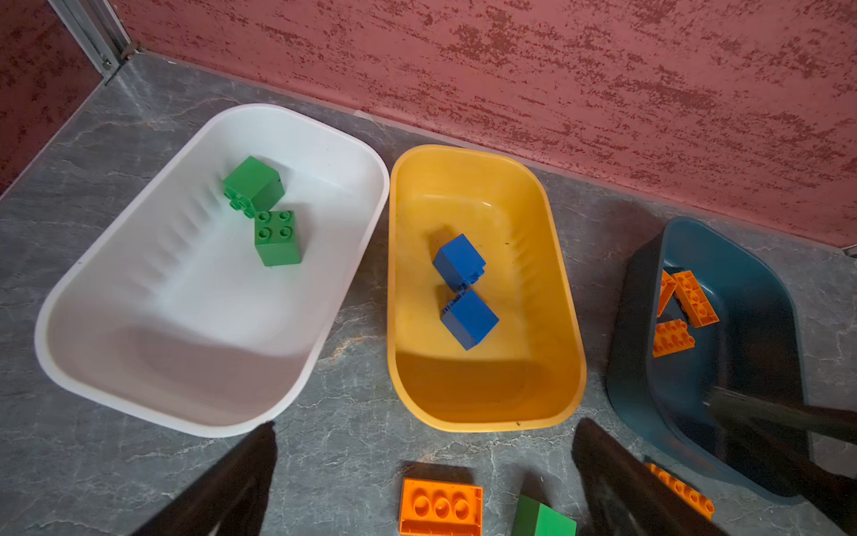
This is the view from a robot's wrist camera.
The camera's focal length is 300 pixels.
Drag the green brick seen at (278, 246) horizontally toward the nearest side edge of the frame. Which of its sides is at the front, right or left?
left
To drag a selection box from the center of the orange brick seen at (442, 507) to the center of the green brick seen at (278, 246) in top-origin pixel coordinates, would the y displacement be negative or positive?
negative
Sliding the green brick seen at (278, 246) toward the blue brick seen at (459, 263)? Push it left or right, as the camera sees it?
right
